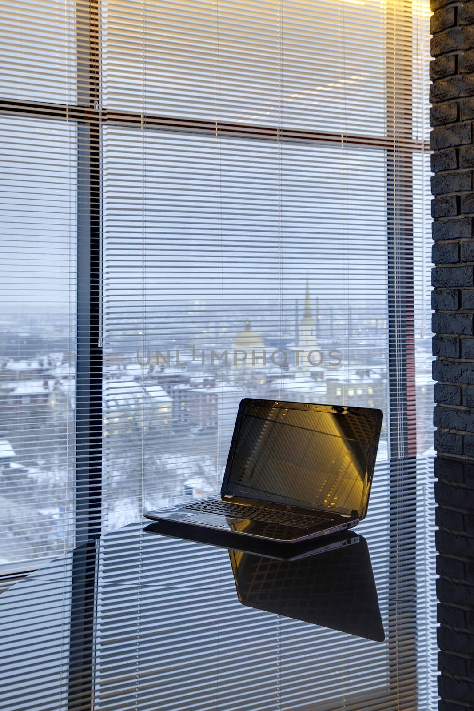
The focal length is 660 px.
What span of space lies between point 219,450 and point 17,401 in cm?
84

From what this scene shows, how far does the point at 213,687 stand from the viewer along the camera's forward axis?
73cm

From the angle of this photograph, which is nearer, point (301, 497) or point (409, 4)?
point (301, 497)

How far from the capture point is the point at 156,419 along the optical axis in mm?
2656

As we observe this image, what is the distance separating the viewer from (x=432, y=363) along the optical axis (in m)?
2.32

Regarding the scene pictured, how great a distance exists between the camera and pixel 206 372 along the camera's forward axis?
2744 mm

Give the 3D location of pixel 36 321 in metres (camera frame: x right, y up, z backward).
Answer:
(-0.75, 0.12, -2.44)

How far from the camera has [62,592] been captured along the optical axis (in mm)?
1032

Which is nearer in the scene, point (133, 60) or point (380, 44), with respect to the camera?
point (133, 60)

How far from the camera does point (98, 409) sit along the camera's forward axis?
8.43 feet

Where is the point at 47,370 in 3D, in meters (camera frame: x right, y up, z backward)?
(-0.71, -0.06, -2.47)

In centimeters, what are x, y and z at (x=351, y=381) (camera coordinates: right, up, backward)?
(52, -12, -300)

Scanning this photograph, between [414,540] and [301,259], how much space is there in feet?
6.02

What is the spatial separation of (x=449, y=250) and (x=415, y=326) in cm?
95

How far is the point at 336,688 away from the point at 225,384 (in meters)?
2.07

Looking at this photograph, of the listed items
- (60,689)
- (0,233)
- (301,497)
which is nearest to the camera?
(60,689)

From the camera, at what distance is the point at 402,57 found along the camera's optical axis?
10.1 feet

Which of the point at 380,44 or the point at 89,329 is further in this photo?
the point at 380,44

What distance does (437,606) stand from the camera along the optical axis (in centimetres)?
92

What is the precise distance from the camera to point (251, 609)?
0.91m

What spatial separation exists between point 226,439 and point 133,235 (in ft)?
3.02

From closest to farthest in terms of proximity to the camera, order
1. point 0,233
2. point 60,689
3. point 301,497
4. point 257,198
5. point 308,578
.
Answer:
point 60,689 → point 308,578 → point 301,497 → point 0,233 → point 257,198

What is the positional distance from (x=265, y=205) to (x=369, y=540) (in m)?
1.86
